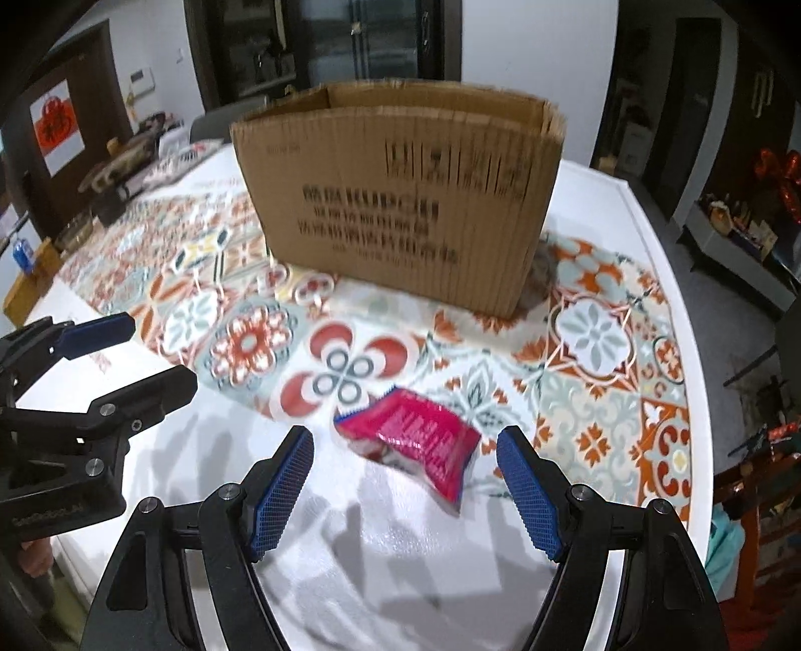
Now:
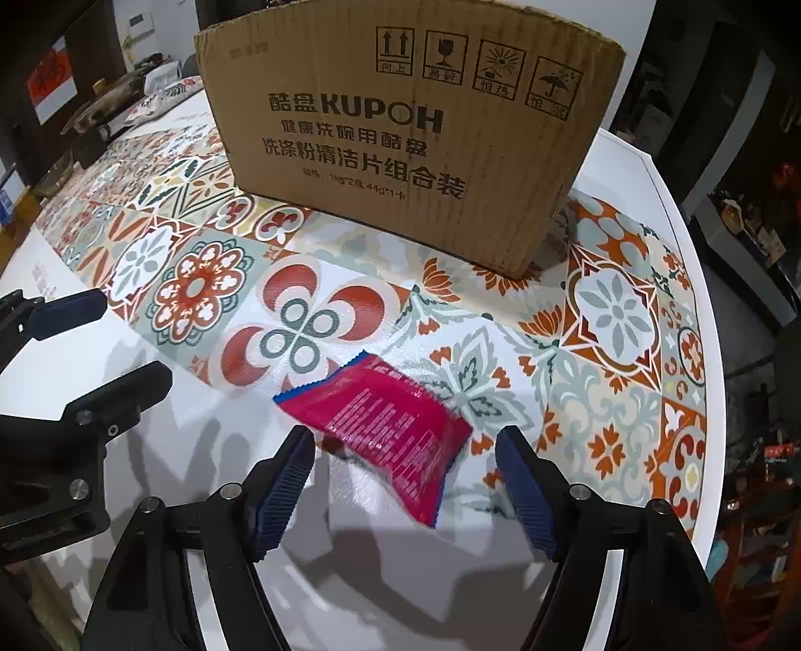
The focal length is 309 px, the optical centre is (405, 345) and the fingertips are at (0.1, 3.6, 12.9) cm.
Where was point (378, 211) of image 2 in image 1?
[394, 276]
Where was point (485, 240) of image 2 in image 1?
[479, 293]
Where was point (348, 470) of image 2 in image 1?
[388, 473]
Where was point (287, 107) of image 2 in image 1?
[318, 197]
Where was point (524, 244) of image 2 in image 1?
[508, 294]
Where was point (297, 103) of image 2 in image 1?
[326, 194]
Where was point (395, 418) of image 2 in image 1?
[424, 425]
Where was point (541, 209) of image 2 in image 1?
[515, 267]
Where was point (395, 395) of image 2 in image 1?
[422, 410]
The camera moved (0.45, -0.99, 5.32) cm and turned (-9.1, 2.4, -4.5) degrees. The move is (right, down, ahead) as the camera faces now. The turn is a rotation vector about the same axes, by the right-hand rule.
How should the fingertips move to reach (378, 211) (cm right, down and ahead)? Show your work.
In image 1: (394, 276)
Lens distortion: too large to triangulate
Depth by eye ≈ 17.9 cm
Right of the camera ≈ -1.7 cm
Down from the camera ≈ -8.3 cm
Offset = (right, down, depth) - fingertips = (-1.7, -8.3, 17.9) - (0.1, 3.6, 12.9) = (-1.8, -11.9, 5.0) cm
If I closed now, would that point be between the fingertips? no
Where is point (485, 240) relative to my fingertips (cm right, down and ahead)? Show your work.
In image 1: (479, 293)
Lens distortion: too large to triangulate
Depth by eye ≈ 16.2 cm
Right of the camera ≈ 4.5 cm
Down from the camera ≈ -5.9 cm
Offset = (right, down, depth) - fingertips = (4.5, -5.9, 16.2) - (0.1, 3.6, 12.9) = (4.4, -9.5, 3.3) cm
If I closed now, would that point be between the fingertips? no
